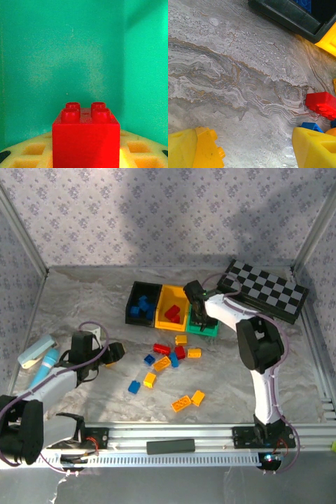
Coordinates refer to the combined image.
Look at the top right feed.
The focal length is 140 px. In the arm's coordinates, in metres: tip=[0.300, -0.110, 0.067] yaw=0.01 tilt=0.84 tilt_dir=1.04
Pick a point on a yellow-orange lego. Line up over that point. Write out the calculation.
Yellow-orange lego: at (208, 148)
Spot straight below the gripper: (217, 130)
Offset right in the image ≈ -0.018 m
Offset up in the image ≈ -0.010 m
Image right, in the arm's axes = (cos(yaw), sin(yaw)) = (cos(0.01), sin(0.01)) = (1.000, 0.010)
Image up, in the arm's axes = (-sin(yaw), cos(yaw)) = (-0.010, 1.000)
Move = offset right · image right + offset up · image up = -0.018 · (1.000, 0.010) + (-0.010) · (-0.010, 1.000) = (-0.018, -0.010) m
New position = tip + move = (0.300, -0.110) + (-0.018, -0.010) = (0.282, -0.120) m
Distance to move = √((-0.018)² + (-0.010)²) = 0.021 m
Lined up already (within 0.02 m)? 0.021 ≥ 0.02, so no
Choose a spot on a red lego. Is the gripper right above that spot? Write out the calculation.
Red lego: at (327, 105)
Spot straight below the gripper: (217, 130)
Offset right in the image ≈ 0.143 m
Offset up in the image ≈ 0.028 m
Image right, in the arm's axes = (cos(yaw), sin(yaw)) = (cos(0.01), sin(0.01)) = (1.000, 0.010)
Image up, in the arm's axes = (-sin(yaw), cos(yaw)) = (-0.010, 1.000)
Move = offset right · image right + offset up · image up = 0.143 · (1.000, 0.010) + 0.028 · (-0.010, 1.000) = (0.143, 0.029) m
New position = tip + move = (0.300, -0.110) + (0.143, 0.029) = (0.443, -0.081) m
Distance to move = √(0.143² + 0.029²) = 0.146 m
Lined up (within 0.02 m)? 0.146 ≥ 0.02, so no
